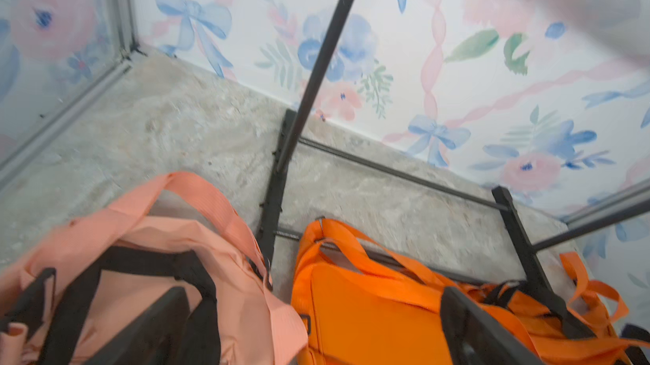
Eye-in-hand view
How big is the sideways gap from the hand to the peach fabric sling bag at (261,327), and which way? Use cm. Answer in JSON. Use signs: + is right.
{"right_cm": -5.7}

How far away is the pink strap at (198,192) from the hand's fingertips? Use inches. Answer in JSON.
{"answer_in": 12.7}

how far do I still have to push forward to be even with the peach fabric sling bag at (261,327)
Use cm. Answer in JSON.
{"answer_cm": 10.9}

